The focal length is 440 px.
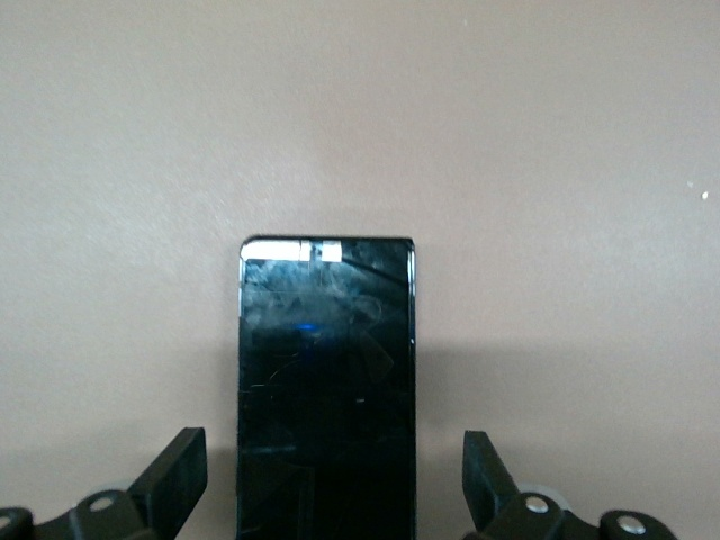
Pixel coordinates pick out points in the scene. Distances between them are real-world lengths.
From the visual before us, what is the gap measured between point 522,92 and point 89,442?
24.3 centimetres

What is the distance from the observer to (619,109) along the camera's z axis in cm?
21.0

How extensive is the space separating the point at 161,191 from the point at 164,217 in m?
0.011

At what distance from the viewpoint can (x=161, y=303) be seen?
181mm

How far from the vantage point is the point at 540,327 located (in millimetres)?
201

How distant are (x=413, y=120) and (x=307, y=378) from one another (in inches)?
4.80

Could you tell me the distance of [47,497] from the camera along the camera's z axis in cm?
17.2

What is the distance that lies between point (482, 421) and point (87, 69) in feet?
0.747

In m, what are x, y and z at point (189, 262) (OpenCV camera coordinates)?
(-0.073, -0.005, 0.183)

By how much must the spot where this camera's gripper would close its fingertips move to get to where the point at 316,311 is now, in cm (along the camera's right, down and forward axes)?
(-0.7, -4.9, 0.1)

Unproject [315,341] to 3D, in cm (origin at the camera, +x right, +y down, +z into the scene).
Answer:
(-1.8, 2.5, 16.5)

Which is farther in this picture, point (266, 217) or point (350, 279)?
point (266, 217)

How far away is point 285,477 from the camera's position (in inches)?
6.36

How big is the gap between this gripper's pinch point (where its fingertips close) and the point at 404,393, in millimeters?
31

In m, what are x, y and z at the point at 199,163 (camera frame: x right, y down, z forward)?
(-0.070, -0.047, 0.185)

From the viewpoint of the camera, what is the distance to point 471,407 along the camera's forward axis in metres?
0.196

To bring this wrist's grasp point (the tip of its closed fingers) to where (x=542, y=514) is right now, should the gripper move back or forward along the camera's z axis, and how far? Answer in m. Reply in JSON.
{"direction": "back", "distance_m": 0.065}

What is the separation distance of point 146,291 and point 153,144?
0.062 metres

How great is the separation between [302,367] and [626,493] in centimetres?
16.6

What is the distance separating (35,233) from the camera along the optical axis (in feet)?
0.576

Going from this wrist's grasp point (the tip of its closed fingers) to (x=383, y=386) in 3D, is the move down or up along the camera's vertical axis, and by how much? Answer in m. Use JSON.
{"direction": "up", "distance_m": 0.020}

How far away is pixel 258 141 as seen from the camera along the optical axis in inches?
7.42

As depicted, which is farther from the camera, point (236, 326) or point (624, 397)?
point (624, 397)

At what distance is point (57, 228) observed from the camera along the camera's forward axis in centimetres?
17.7

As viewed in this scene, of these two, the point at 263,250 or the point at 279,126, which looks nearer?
the point at 263,250
